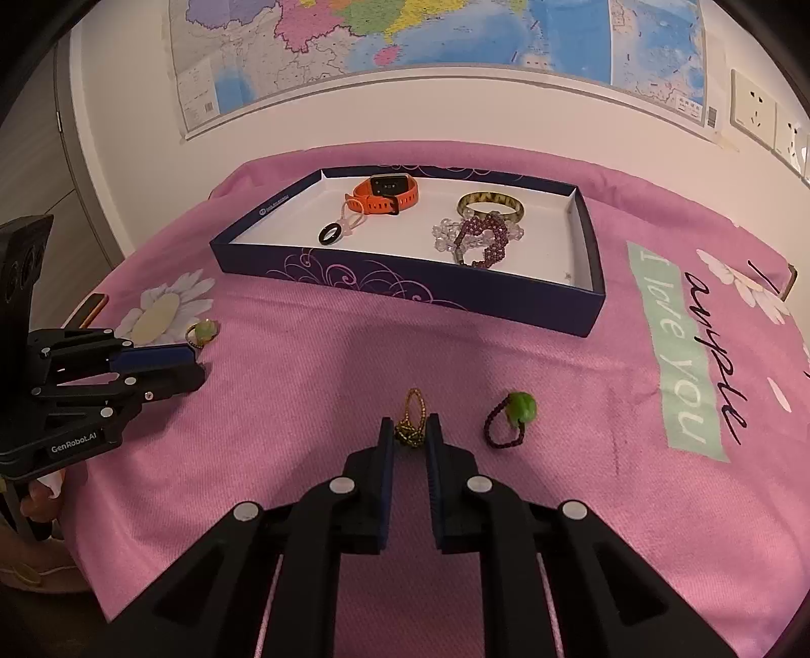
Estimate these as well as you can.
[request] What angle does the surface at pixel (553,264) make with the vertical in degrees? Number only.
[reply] 90
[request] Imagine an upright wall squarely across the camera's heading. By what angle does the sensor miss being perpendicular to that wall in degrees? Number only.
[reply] 45
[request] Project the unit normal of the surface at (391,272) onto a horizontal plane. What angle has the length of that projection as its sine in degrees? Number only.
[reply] 90
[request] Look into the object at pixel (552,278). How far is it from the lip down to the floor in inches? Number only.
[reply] 1.1
